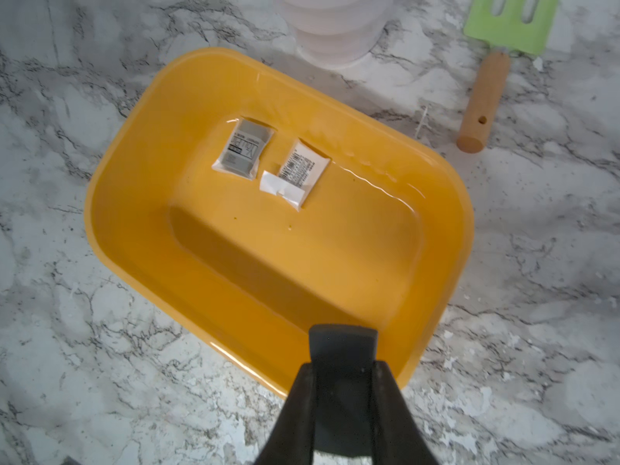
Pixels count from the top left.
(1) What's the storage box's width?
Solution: I'd estimate 166 millimetres.
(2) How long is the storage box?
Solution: 244 millimetres end to end.
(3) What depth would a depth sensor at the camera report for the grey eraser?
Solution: 91 millimetres, roughly.
